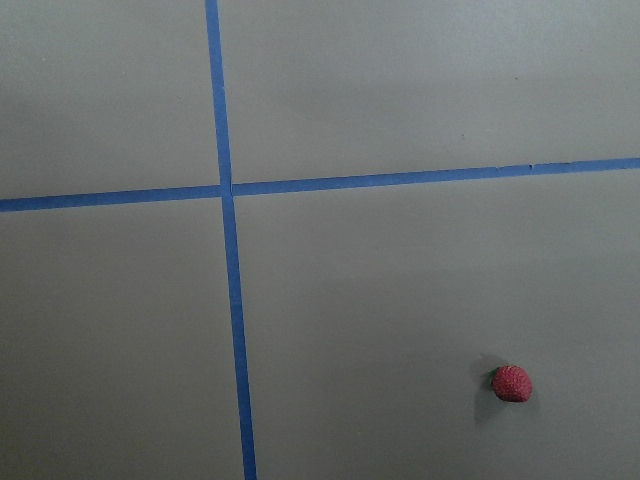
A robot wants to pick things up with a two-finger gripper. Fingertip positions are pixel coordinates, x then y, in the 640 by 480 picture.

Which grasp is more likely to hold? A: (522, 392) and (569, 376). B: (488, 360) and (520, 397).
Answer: B

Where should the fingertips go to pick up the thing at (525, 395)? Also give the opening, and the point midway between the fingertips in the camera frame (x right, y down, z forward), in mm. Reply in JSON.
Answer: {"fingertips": [[482, 390], [529, 371]], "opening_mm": 45, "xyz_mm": [158, 118, 396]}

